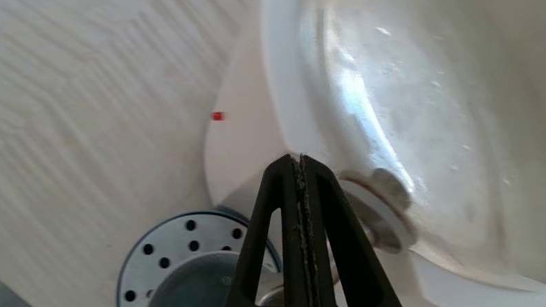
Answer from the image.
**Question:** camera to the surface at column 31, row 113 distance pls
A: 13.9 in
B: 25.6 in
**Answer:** A: 13.9 in

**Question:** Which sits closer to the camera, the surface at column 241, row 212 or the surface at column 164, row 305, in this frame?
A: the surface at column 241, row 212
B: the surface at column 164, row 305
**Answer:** B: the surface at column 164, row 305

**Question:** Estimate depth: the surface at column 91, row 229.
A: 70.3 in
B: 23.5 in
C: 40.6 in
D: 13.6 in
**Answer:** D: 13.6 in

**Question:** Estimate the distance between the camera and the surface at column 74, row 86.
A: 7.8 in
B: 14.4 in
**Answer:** B: 14.4 in

